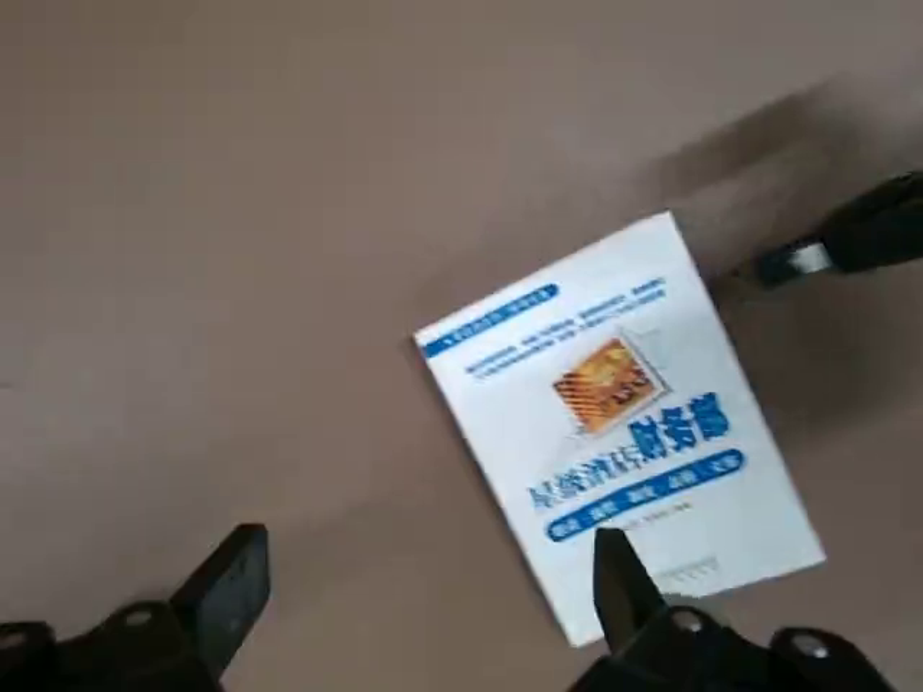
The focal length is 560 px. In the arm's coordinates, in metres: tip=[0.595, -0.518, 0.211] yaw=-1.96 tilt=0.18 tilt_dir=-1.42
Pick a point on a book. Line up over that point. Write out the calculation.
Book: pixel (594, 385)
Going straight down, the gripper lands at: (406, 421)
Error right in the picture: about 0.113 m
Error up in the picture: about 0.025 m
Picture right, in the arm's axes = (cos(yaw), sin(yaw)) = (cos(-1.96), sin(-1.96)) = (-0.379, -0.925)
Picture up, in the arm's axes = (-sin(yaw), cos(yaw)) = (0.925, -0.379)
Move = error right * picture right + error up * picture up = 0.113 * (-0.379, -0.925) + 0.025 * (0.925, -0.379) = (-0.020, -0.114) m
New position = tip + move = (0.595, -0.518) + (-0.020, -0.114) = (0.575, -0.632) m
Length of the move = sqrt((-0.020)^2 + (-0.114)^2) = 0.116 m
Already lined up (within 0.02 m)? 0.116 >= 0.02, so no
